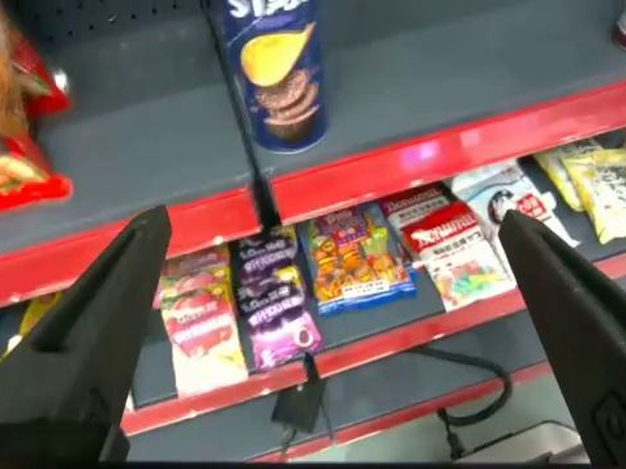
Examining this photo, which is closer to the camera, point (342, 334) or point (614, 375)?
point (614, 375)

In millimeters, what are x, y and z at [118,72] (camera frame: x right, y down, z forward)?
(-206, -171, 449)

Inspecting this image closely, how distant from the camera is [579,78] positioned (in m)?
0.37

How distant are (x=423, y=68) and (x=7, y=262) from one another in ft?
1.28

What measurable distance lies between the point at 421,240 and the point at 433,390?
0.47 metres

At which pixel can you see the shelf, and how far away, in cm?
(411,150), 35.0 cm

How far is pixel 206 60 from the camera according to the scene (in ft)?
1.45

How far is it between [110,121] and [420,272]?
525 millimetres

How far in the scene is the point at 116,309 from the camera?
0.290 ft

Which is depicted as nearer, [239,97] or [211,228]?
[211,228]

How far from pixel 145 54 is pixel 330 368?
515mm

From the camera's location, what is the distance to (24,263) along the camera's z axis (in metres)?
0.33

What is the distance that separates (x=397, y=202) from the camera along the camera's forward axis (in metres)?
0.81

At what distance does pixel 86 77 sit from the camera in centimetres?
45.1

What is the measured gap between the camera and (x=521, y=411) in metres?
1.05

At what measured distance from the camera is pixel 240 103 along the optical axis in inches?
15.57

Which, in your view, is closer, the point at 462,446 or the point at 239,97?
the point at 239,97

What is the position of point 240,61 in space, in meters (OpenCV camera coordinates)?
(-0.050, -0.118, 0.294)
